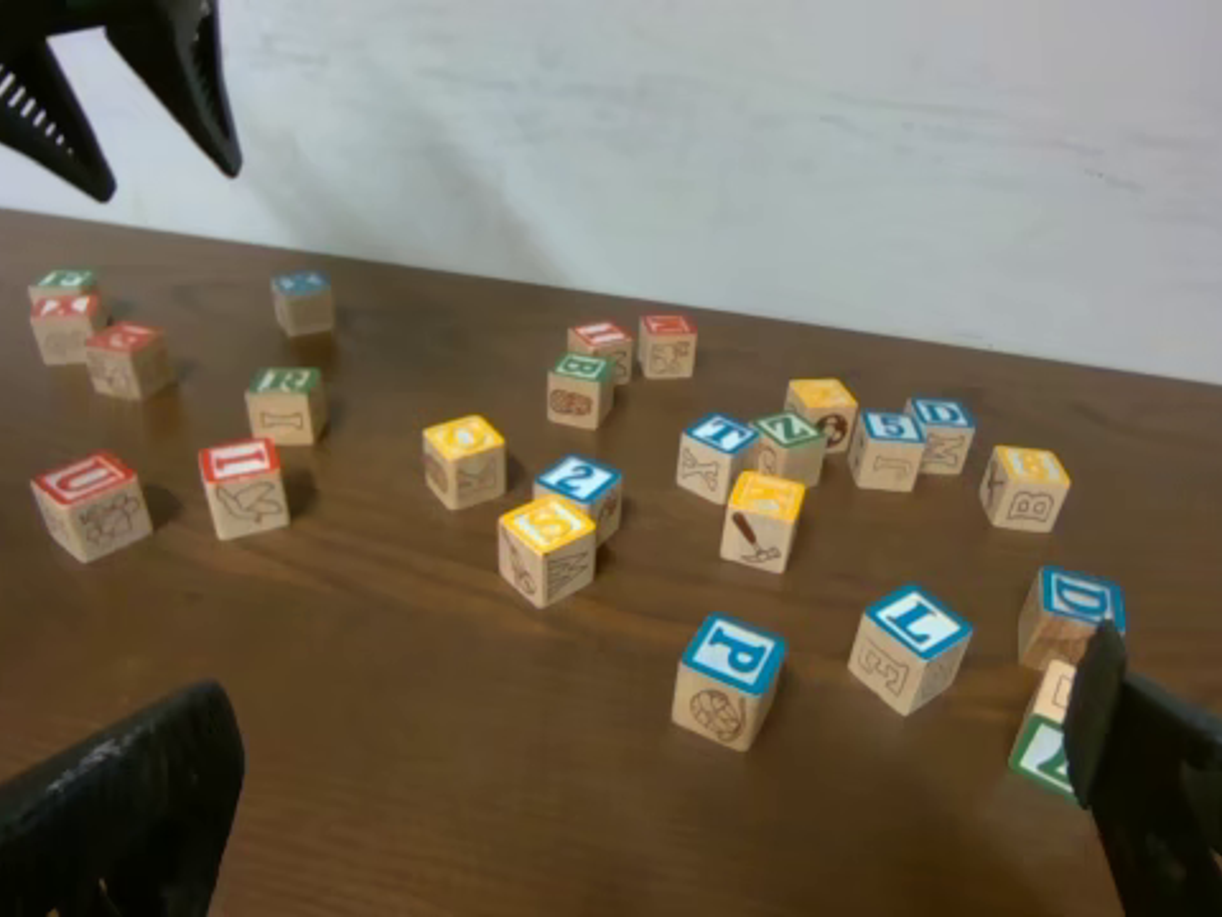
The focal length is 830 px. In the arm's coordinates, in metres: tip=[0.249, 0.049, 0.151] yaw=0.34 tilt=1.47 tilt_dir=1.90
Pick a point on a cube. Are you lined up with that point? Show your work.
Cube: at (726, 683)
Going straight down, the gripper lands: below the picture
Gap right in the picture ~ 0.033 m
Gap up in the picture ~ 0.137 m
Picture right, in the arm's axes = (cos(yaw), sin(yaw)) = (cos(0.34), sin(0.34)) = (0.943, 0.333)
Picture up, in the arm's axes = (-sin(yaw), cos(yaw)) = (-0.333, 0.943)
Move = gap right * picture right + gap up * picture up = 0.033 * (0.943, 0.333) + 0.137 * (-0.333, 0.943) = (-0.015, 0.140) m
Goal = tip + move = (0.249, 0.049) + (-0.015, 0.140) = (0.234, 0.189) m
Length of the move = sqrt((-0.015)**2 + 0.140**2) = 0.141 m
Lined up (within 0.02 m)? 0.141 >= 0.02, so no
